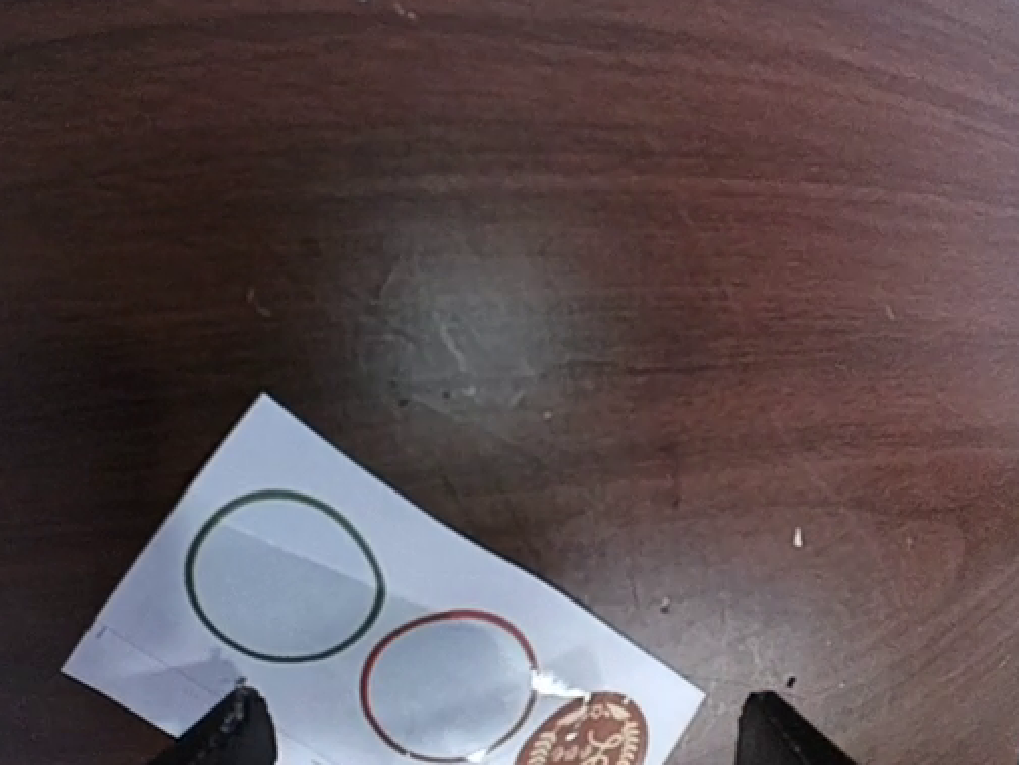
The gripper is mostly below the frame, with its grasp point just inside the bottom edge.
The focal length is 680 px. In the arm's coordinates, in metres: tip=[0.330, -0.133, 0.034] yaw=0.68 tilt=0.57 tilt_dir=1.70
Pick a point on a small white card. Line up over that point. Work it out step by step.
Small white card: at (455, 705)
Spot straight below the gripper: (460, 675)
Error right in the picture ~ -0.001 m
Error up in the picture ~ -0.007 m
Picture right, in the arm's axes = (cos(yaw), sin(yaw)) = (cos(0.68), sin(0.68)) = (0.778, 0.629)
Picture up, in the arm's axes = (-sin(yaw), cos(yaw)) = (-0.629, 0.778)
Move = error right * picture right + error up * picture up = -0.001 * (0.778, 0.629) + (-0.007) * (-0.629, 0.778) = (0.004, -0.006) m
Target = tip + move = (0.330, -0.133) + (0.004, -0.006) = (0.334, -0.139) m
Distance to move = sqrt(0.004**2 + (-0.006)**2) = 0.007 m
Lined up before the move (within 0.02 m)? 0.007 < 0.02, so yes
